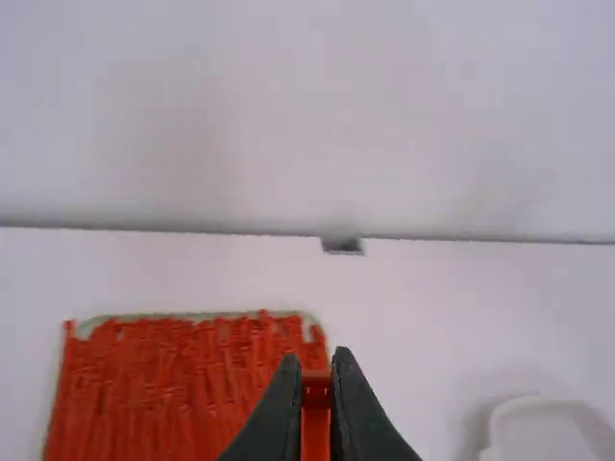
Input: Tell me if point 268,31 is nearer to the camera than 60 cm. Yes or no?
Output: yes
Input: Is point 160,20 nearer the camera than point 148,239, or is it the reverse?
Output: point 160,20
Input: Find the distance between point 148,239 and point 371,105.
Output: 30.9 cm
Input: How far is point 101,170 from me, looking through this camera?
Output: 40.7 cm
